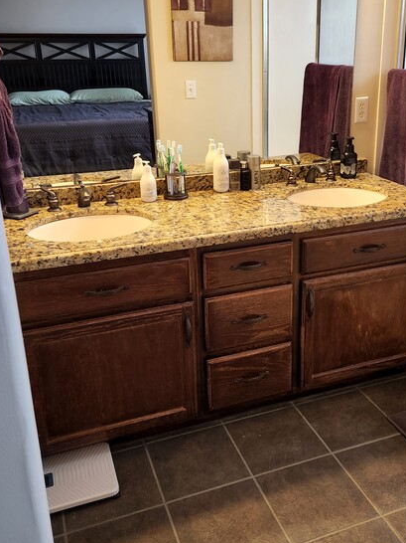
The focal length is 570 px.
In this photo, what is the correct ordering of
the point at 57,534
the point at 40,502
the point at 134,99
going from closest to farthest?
the point at 40,502, the point at 57,534, the point at 134,99

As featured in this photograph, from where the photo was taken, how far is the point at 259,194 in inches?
96.0

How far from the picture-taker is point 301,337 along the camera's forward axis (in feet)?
7.56

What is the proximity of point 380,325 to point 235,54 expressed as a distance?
1.32 meters

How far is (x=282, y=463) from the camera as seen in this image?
213 cm

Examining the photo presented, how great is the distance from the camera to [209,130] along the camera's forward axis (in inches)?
94.6

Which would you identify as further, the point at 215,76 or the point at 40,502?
the point at 215,76

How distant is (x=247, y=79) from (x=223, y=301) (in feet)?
3.24

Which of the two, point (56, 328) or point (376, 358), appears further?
point (376, 358)

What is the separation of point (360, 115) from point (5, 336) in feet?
7.68

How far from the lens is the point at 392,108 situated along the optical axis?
254 cm

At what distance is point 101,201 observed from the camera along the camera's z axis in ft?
7.71

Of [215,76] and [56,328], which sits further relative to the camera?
[215,76]

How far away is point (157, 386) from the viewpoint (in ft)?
7.06

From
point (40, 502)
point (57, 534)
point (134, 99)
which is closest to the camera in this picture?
point (40, 502)

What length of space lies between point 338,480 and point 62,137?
1661mm

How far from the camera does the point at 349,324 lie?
7.75ft

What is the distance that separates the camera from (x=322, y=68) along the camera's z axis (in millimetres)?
2541

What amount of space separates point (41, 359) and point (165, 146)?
0.98 meters

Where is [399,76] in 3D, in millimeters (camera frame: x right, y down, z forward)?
(894, -888, 2472)

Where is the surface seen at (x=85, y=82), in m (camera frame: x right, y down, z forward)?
(-0.46, -0.75, 2.25)

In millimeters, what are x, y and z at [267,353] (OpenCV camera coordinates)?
(259, 324, 2268)

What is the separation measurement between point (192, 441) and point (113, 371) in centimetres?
46
